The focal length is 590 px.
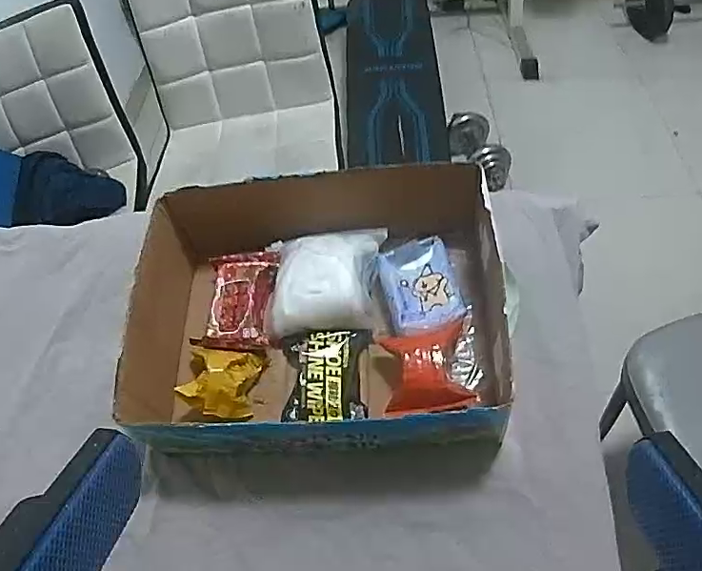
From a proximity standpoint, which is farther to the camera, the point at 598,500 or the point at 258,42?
the point at 258,42

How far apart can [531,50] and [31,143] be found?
173.0cm

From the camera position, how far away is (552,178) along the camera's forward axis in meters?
1.660

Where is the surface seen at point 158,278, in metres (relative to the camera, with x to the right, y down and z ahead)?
(-0.201, -0.006, 0.591)

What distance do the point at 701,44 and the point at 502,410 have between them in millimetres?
2291

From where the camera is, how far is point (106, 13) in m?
1.855

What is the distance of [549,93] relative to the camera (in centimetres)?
187.7

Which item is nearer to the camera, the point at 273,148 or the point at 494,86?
the point at 273,148

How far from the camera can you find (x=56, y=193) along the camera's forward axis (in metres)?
1.167

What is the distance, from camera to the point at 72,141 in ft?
4.051

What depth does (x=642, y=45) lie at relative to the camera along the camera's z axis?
1985mm

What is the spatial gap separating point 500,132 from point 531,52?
41.8 centimetres

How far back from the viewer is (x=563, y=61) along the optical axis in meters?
1.968

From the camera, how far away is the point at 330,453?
537 millimetres

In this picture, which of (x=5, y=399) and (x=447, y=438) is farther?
(x=5, y=399)

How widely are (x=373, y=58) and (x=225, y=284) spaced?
1394 mm

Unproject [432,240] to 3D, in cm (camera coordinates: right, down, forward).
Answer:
(8.4, -4.6, 60.3)
